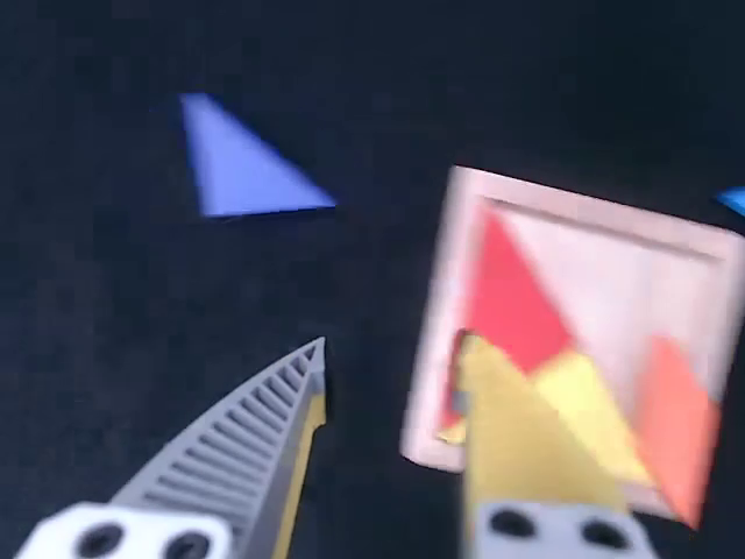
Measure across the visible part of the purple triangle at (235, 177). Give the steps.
Real span ≈ 3.8 cm
Edges: (204, 216), (265, 141)
Span in pixels = √((265 − 204)² + (216 − 141)²) = 97 px
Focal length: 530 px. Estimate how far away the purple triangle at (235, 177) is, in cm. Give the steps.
Depth = focal length × real span ÷ span in pixels = 530 × 3.8 ÷ 97 = 20.8 cm
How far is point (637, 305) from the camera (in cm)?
22.3
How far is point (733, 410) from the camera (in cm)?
23.2
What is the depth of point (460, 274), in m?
0.22
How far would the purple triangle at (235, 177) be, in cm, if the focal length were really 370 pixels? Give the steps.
Depth = focal length × real span ÷ span in pixels = 370 × 3.8 ÷ 97 = 14.5 cm
